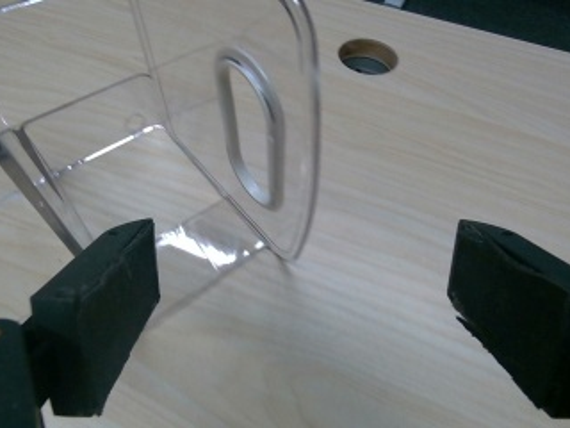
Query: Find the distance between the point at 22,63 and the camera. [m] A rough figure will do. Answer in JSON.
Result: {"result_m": 0.30}
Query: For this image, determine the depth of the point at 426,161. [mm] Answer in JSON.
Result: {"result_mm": 261}
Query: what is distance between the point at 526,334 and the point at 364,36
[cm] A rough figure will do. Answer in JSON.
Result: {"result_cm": 32}
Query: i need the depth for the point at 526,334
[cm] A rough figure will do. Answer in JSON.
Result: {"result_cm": 7}
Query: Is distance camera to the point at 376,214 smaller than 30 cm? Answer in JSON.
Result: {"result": true}
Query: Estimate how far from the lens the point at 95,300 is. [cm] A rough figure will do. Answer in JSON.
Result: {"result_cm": 6}
